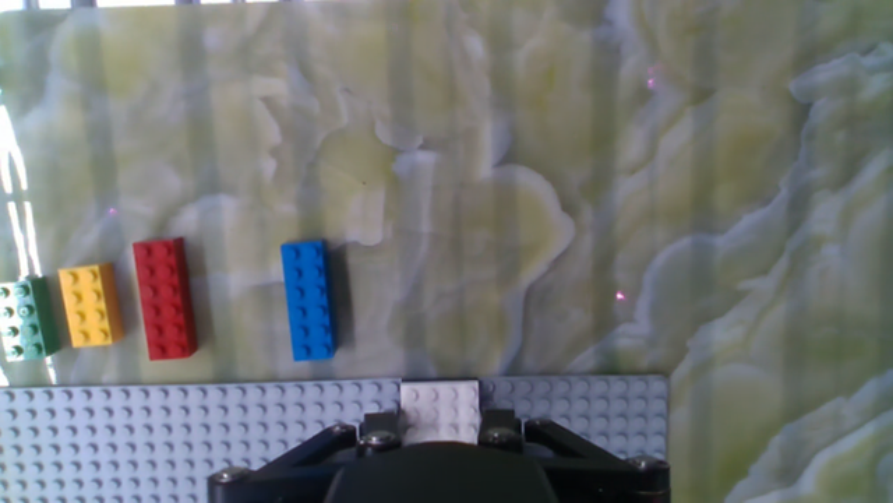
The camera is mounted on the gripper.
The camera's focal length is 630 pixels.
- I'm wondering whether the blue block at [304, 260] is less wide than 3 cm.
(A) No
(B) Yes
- B
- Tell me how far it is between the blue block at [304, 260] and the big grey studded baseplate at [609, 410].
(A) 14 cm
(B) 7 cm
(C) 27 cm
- A
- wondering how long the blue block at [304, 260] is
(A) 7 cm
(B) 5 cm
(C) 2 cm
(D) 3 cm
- B
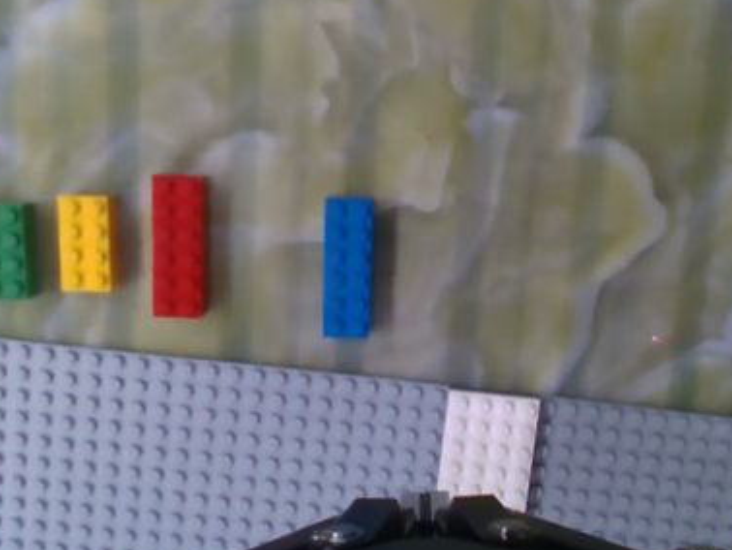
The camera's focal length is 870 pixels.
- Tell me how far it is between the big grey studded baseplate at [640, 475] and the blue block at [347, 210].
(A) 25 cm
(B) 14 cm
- B
